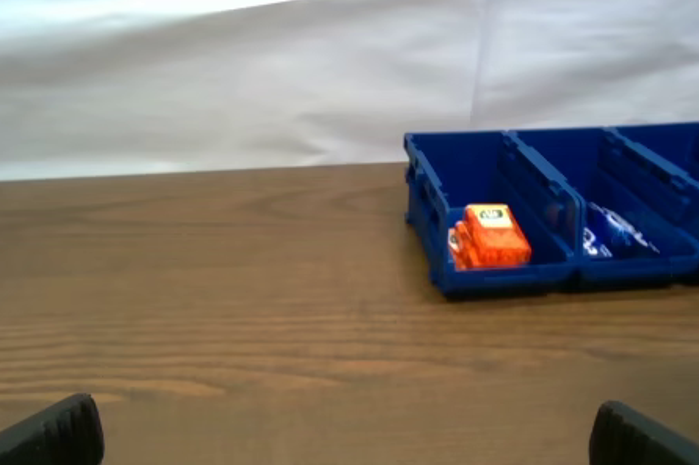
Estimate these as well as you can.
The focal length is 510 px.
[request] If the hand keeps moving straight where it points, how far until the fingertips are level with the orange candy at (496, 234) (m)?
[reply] It's 0.286 meters.
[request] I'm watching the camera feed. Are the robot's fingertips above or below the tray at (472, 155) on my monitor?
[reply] In the picture, the robot's fingertips are below the tray at (472, 155).
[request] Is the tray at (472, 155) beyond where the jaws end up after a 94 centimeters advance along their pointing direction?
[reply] no
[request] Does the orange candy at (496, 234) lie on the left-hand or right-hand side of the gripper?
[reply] The answer is right.
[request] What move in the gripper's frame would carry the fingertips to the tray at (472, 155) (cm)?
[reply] The TCP reaches the tray at (472, 155) after a tool-frame translation of 10.3 centimeters to the right, 6.5 centimeters down and 39.9 centimeters forward.
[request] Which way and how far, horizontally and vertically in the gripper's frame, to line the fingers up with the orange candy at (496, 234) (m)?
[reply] It's 0.104 meters to the right and 0.092 meters down.
